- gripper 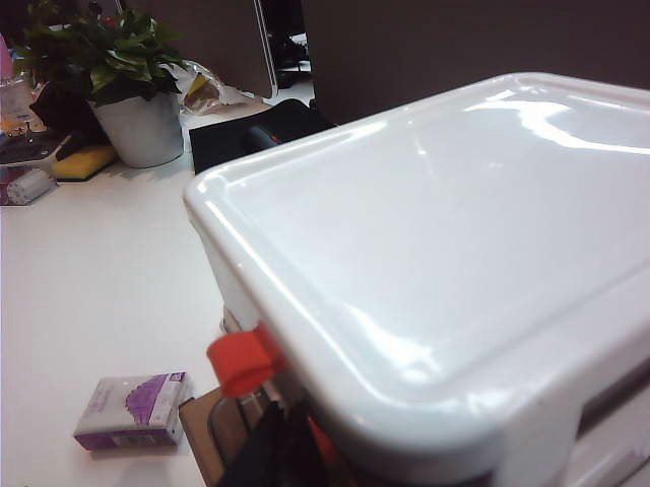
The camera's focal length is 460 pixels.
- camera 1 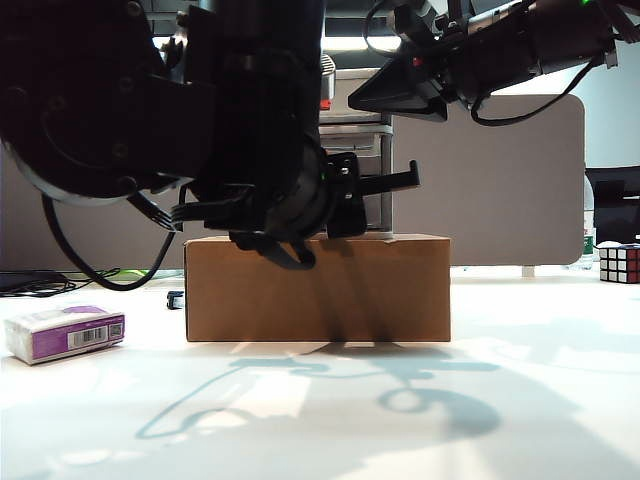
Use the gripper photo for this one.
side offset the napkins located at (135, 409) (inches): left: 5.6
